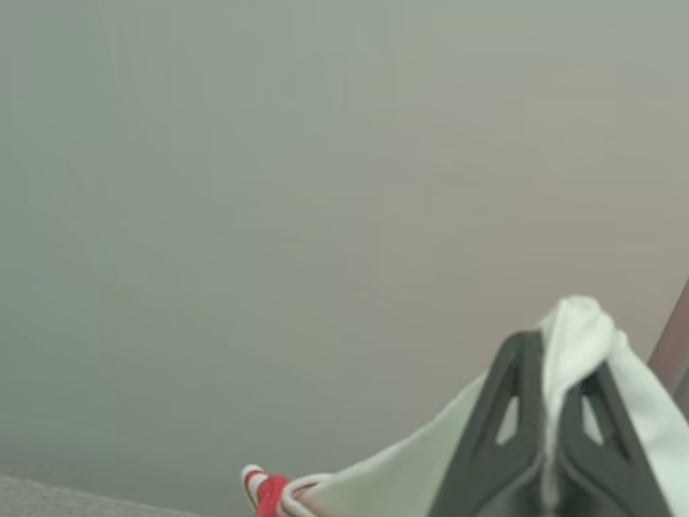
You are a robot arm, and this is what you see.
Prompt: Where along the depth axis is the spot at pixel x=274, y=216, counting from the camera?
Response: About 17.3 inches

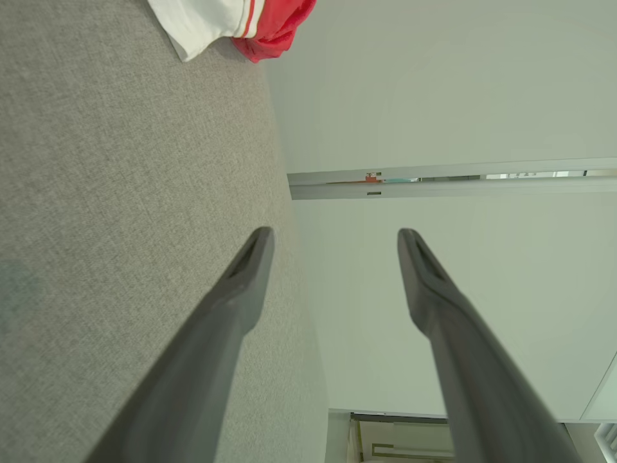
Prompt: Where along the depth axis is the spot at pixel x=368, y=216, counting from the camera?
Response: About 31.7 inches

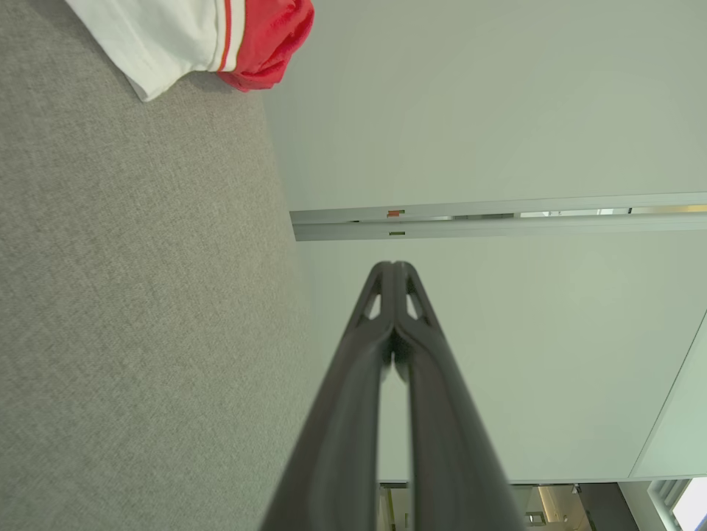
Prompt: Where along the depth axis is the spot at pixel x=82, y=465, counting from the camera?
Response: About 6.7 inches

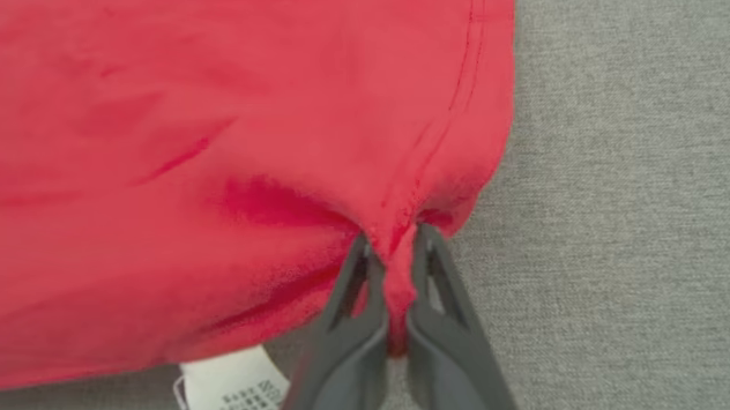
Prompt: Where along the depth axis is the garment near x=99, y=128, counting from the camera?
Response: About 8.8 inches

